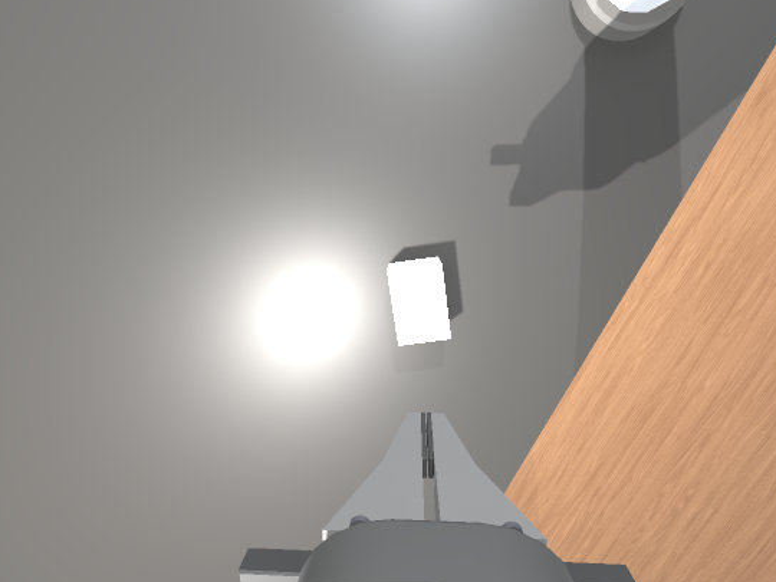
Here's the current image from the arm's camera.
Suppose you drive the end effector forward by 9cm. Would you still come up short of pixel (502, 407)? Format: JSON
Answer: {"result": true}
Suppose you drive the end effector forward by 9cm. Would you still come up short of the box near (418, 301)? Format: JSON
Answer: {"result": true}
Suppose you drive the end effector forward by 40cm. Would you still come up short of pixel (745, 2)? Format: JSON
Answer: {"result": false}
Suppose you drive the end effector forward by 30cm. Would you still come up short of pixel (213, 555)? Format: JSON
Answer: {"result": false}
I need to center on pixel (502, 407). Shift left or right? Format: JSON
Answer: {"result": "right"}
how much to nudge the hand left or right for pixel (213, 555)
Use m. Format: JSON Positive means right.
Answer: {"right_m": -0.233}
